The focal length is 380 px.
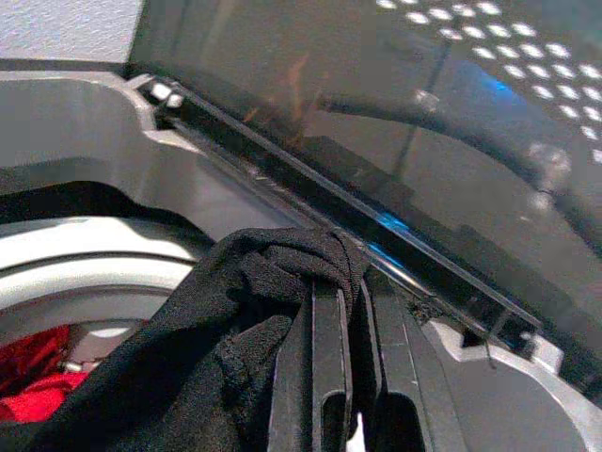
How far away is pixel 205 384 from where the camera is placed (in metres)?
0.091

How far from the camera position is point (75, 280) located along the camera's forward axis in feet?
1.099

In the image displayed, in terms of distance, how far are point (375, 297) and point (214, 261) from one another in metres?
0.054

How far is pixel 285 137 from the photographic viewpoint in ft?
0.922

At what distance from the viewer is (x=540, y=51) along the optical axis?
0.197 m

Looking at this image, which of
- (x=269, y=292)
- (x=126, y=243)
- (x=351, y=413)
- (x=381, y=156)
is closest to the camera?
(x=351, y=413)

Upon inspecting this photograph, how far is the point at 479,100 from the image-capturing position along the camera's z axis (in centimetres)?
21.6

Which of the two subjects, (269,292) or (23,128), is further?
(23,128)

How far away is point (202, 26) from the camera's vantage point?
0.286 m

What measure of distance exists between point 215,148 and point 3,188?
159mm

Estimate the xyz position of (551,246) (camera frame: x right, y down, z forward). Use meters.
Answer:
(0.144, 0.014, 0.219)

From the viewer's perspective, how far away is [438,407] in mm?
64

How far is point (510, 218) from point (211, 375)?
201mm

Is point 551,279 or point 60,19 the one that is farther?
point 60,19

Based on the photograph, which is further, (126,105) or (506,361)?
(126,105)

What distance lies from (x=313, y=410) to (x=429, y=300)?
18.6 centimetres

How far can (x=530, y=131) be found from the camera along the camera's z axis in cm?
20.8

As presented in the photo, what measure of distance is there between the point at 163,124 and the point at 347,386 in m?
0.278

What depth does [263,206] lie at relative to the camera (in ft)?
0.879

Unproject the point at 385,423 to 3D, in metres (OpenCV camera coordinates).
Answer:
(0.015, 0.036, 0.069)

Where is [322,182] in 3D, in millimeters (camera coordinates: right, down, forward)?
(14, -27, 258)

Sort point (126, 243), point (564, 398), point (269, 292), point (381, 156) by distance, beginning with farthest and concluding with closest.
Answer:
point (126, 243) > point (381, 156) > point (564, 398) > point (269, 292)

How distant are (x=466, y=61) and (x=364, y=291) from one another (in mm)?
182
